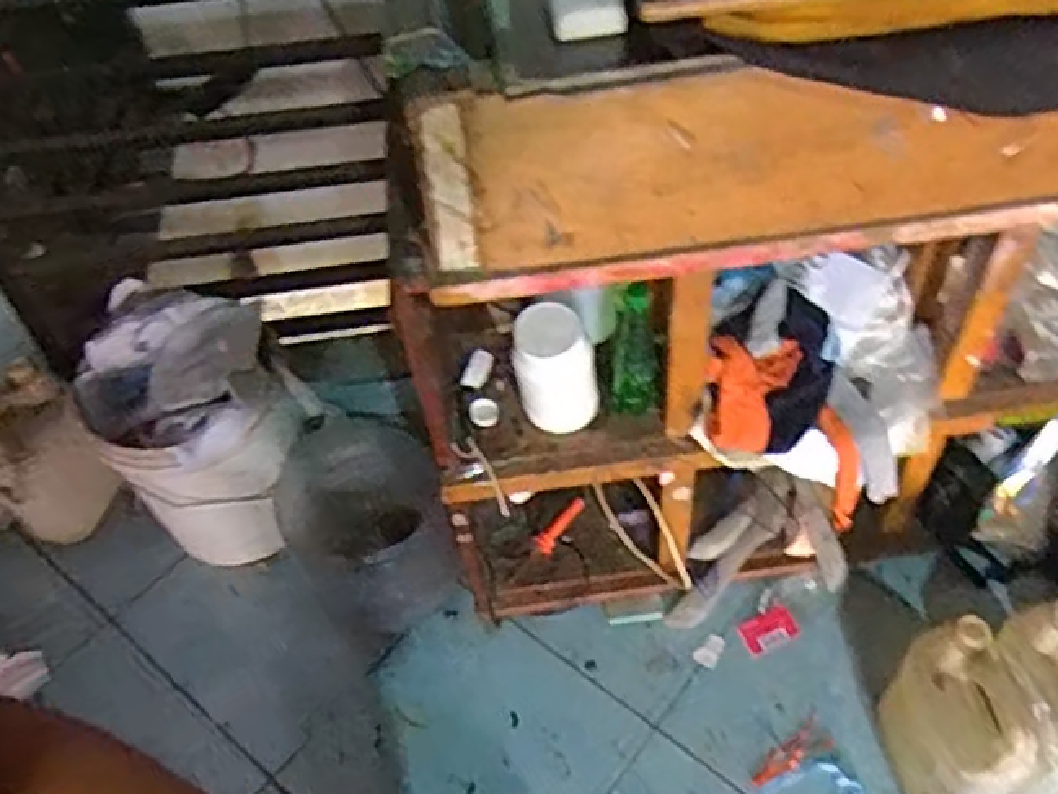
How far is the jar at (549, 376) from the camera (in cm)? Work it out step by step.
Opposite edges: (541, 301), (564, 435)
True span across the view ≈ 17.3 cm
Span in pixels = √((564 - 541)² + (435 - 301)²) = 136 px
Focal length ≈ 950 px
Distance = focal length · true span / span in pixels = 950 · 17.3 / 136 = 120.8 cm
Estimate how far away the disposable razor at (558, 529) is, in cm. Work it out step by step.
Opposite edges: (581, 496), (538, 554)
True span across the view ≈ 11.7 cm
Span in pixels = √((581 - 538)² + (554 - 496)²) = 72 px
Distance = focal length · true span / span in pixels = 950 · 11.7 / 72 = 154.4 cm
